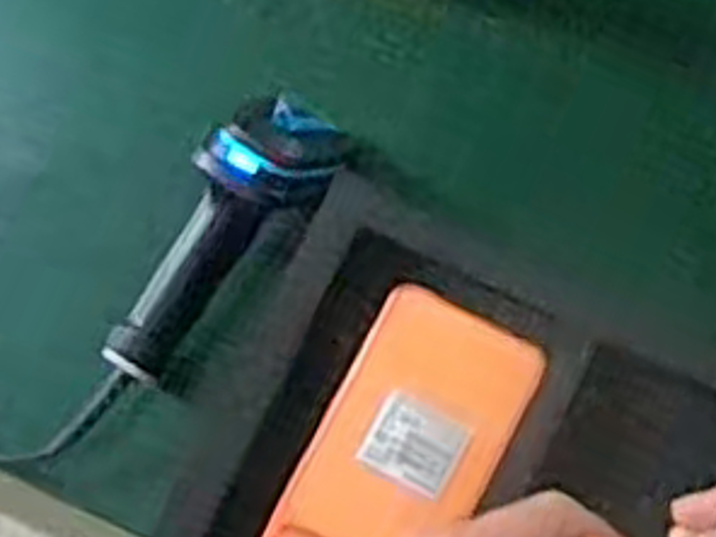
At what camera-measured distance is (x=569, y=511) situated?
1.643 feet

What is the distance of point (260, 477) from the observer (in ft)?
2.085

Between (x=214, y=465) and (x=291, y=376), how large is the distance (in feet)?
0.166

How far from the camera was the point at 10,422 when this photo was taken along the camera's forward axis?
821 mm

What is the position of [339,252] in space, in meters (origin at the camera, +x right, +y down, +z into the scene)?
(-0.007, -0.007, 0.643)

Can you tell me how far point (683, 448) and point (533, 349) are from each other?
7.9cm

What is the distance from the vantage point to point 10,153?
81.4 centimetres

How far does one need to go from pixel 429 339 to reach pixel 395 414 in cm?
3.6

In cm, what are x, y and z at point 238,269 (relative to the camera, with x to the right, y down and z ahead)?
(-6.1, 0.0, 76.1)

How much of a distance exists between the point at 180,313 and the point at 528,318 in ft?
0.672

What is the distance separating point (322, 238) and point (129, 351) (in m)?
0.158

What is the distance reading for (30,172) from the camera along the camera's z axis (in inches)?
32.26

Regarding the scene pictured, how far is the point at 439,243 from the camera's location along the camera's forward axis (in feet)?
2.118

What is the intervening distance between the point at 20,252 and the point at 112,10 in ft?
0.479

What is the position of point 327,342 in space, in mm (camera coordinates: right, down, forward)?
(-13, 32, 639)

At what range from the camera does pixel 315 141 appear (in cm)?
74.0

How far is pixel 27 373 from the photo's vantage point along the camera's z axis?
825 mm

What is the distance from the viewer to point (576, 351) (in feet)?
2.072
